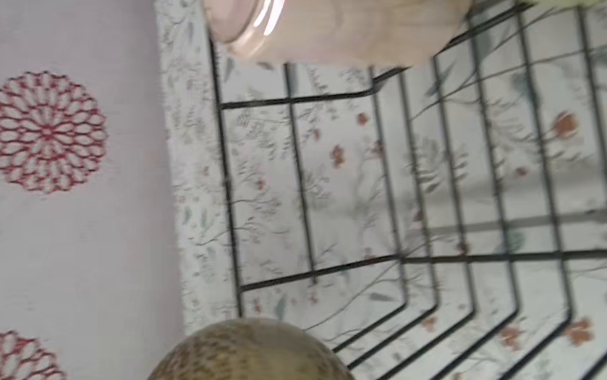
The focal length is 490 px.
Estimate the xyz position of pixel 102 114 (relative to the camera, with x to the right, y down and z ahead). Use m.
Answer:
(-0.319, -0.110, 0.734)

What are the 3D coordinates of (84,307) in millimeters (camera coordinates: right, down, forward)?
(-333, 166, 694)

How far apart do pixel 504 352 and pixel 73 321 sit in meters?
0.612

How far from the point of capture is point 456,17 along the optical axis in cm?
25.5

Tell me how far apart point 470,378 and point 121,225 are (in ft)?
1.917

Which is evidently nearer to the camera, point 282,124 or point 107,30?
point 282,124

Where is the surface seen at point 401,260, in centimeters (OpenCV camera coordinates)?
(6.5, 4.6, 34.3)

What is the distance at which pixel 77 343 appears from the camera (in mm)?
684

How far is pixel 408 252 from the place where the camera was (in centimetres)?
34.0

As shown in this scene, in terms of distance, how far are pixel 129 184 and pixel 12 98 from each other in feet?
0.664

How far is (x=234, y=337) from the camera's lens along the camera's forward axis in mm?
98

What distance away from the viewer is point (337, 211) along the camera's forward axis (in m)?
0.400

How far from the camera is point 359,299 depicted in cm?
38.3

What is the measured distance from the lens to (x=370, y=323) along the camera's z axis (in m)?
0.376

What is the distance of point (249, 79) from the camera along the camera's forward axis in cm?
50.3

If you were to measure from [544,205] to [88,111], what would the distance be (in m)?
0.661

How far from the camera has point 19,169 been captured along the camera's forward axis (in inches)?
25.98

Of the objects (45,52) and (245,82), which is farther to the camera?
(45,52)

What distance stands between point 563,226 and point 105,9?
0.728 meters

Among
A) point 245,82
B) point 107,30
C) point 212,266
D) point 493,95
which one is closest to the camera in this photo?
point 493,95

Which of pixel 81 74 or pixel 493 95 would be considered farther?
pixel 81 74

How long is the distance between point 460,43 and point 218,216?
373mm

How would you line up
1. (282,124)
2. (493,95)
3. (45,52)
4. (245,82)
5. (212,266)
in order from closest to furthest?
(493,95) < (282,124) < (245,82) < (212,266) < (45,52)
